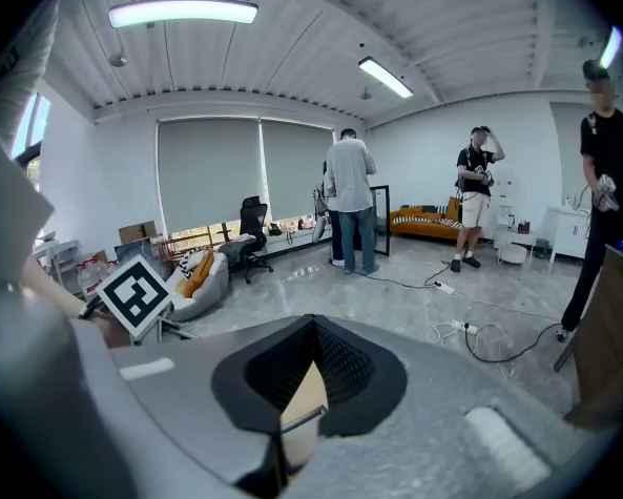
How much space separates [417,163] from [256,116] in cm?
329.2

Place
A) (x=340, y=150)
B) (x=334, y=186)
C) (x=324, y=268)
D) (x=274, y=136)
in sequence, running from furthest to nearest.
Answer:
(x=274, y=136) → (x=324, y=268) → (x=334, y=186) → (x=340, y=150)

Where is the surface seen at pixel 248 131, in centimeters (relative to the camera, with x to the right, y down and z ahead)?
(-110.2, -200.7, 221.9)

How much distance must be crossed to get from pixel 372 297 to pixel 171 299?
1987 mm

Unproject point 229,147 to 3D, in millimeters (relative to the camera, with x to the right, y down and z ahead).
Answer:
(-1361, -1651, 2144)

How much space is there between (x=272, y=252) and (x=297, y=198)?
1.16 m

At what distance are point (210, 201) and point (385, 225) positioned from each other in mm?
2692

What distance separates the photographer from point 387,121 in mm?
2717

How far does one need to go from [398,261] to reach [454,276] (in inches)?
29.04

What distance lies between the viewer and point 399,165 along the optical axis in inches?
118.21

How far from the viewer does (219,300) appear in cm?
156.1

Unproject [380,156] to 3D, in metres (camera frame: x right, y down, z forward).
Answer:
(1.689, -2.260, 3.289)

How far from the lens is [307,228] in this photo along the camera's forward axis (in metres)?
3.08

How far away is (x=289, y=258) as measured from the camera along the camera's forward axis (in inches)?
103.98

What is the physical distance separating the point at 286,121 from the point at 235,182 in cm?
152.6

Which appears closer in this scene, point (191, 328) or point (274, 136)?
point (191, 328)

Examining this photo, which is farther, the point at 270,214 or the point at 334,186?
the point at 270,214

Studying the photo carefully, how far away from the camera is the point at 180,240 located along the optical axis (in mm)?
1873

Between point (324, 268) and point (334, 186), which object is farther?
point (324, 268)

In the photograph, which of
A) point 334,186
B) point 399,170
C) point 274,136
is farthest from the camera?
point 399,170

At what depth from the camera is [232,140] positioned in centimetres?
213.4

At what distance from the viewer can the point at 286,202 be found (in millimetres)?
2881

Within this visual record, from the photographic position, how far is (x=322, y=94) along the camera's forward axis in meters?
2.07
